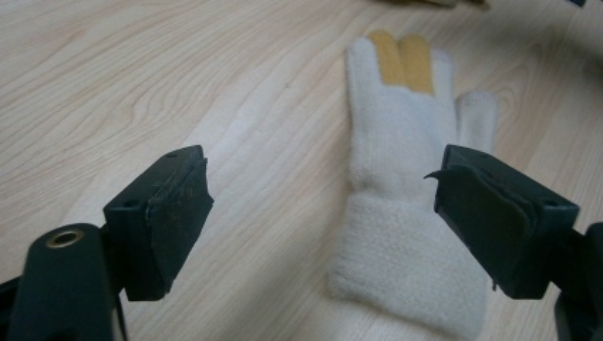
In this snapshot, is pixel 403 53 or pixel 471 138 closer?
pixel 471 138

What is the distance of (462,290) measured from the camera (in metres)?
0.157

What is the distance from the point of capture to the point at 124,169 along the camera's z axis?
15.7cm

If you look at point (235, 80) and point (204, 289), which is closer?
point (204, 289)

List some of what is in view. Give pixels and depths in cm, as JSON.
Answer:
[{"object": "cream glove", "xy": [406, 185], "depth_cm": 17.0}]

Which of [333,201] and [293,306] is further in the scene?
[333,201]

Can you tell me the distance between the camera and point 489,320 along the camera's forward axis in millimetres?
153

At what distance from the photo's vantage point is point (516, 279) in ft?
0.239

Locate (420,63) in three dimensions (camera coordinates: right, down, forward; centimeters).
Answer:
(8.4, -7.4, 21.3)

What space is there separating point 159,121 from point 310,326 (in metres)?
0.134

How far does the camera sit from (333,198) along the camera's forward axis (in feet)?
0.560

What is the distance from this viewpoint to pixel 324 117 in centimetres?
19.8

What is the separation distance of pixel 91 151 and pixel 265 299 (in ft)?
0.383

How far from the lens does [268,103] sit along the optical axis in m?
0.195

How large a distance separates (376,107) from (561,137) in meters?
0.163

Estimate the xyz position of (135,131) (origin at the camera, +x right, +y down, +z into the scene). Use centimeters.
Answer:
(-9.0, -2.1, 16.9)

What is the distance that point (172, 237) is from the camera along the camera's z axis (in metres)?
0.078

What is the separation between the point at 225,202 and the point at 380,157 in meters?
0.085
